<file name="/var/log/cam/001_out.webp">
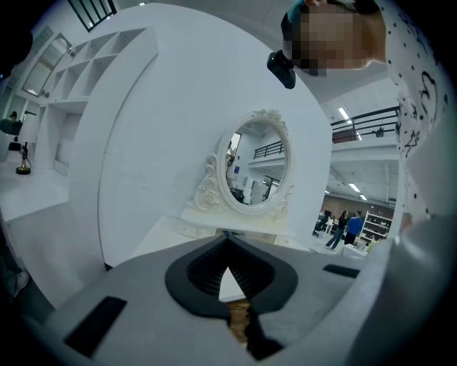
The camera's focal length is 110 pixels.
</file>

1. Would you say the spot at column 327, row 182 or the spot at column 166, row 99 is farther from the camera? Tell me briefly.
The spot at column 327, row 182 is the farther one.
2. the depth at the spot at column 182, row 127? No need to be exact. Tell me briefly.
Estimated at 554mm.
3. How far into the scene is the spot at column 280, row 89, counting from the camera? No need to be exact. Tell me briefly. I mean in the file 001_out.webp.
Close to 674mm.
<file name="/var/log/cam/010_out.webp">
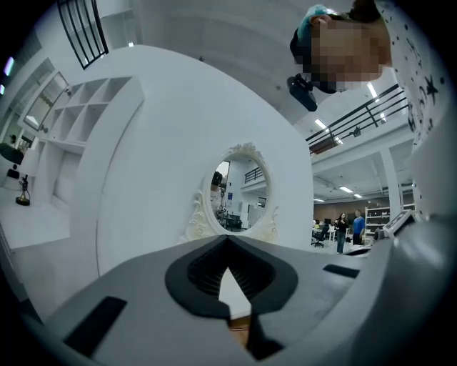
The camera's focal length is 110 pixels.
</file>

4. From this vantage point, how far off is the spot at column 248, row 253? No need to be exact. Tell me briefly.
74mm or so.
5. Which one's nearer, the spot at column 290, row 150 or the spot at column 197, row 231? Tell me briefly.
the spot at column 197, row 231
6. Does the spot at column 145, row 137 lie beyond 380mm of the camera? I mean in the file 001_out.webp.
yes
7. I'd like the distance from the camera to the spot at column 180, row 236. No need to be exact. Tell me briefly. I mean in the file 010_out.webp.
Looks like 588mm.
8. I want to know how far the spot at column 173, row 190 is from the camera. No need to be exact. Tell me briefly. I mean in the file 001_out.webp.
Its depth is about 580mm.
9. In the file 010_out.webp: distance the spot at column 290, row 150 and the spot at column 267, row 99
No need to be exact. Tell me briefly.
Roughly 4899mm in a straight line.
